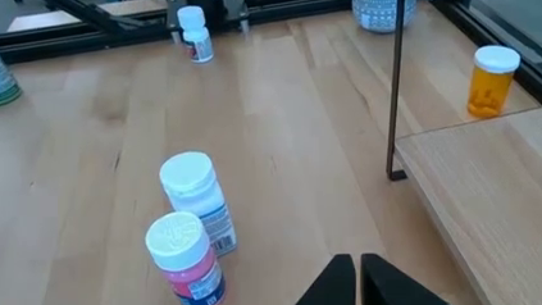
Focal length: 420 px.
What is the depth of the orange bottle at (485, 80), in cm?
43.0
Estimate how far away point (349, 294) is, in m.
0.078
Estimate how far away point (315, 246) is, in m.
0.349
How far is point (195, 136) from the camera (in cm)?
47.1
